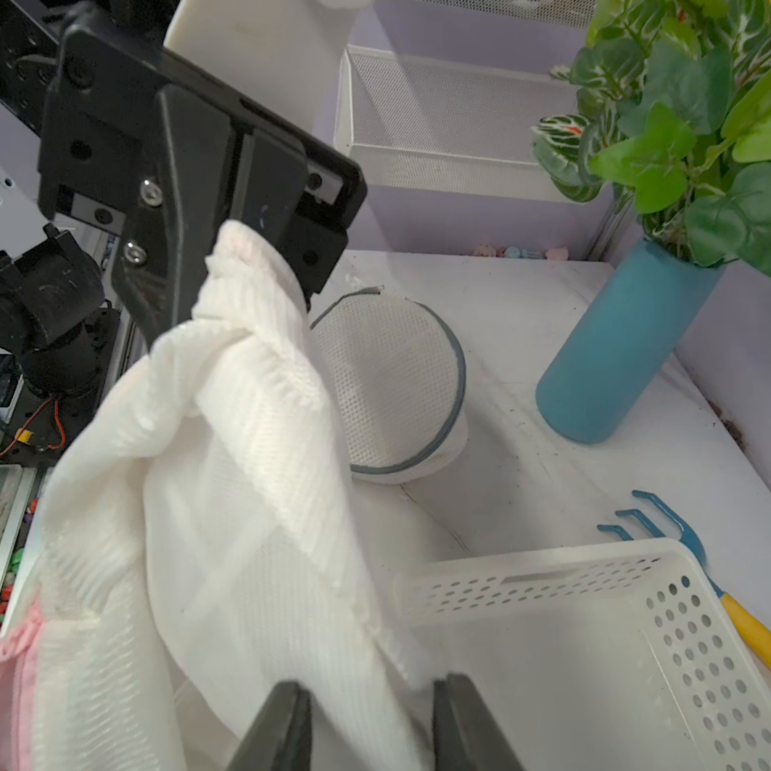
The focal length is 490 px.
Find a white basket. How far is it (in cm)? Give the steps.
Location: (436, 122)
Endpoints: (447, 191), (461, 64)
Size in pixels = √((461 − 447)² + (191 − 64)²) = 128 px
True size ≈ 15.6 cm
Distance from the camera = focal length × true size ÷ size in pixels = 490 × 15.6 ÷ 128 = 59.7 cm
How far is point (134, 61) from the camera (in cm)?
13.4
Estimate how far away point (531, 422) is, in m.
0.574
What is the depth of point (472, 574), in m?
0.360
